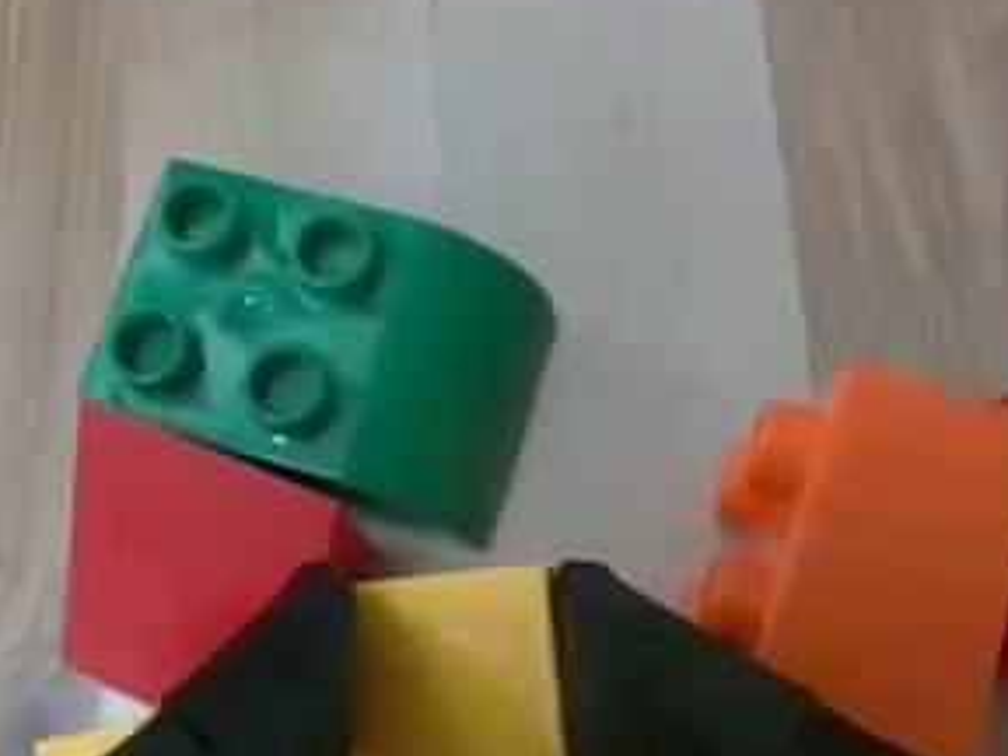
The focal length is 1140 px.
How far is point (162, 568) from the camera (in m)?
0.117
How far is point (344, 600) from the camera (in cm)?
9.6
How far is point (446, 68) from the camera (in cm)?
15.4
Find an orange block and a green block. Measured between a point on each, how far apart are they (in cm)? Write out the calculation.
Orange block: at (876, 481), depth ≈ 10.9 cm
Green block: at (323, 341), depth ≈ 11.6 cm
Gap across the image ≈ 5.5 cm
Depth gap = 11.6 − 10.9 = 0.7 cm
Distance = √(gap across the image² + depth gap²) = √(5.5² + 0.7²) = 5.5 cm
